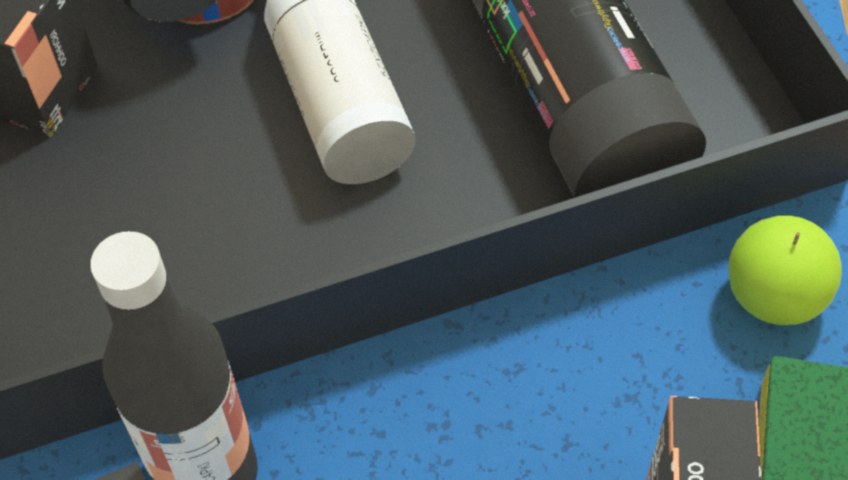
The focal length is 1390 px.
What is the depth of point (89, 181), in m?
0.913
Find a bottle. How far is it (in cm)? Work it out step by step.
Pixel: (168, 371)
Edge pixels: (105, 381), (222, 345)
Size in the image = sqrt((222 - 105)^2 + (381 - 345)^2) = 122 px
Actual size: about 5.9 cm
Depth = focal length * actual size / size in the image = 1390 * 5.9 / 122 = 67.2 cm
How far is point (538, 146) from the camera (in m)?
0.920
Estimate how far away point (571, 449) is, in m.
0.806
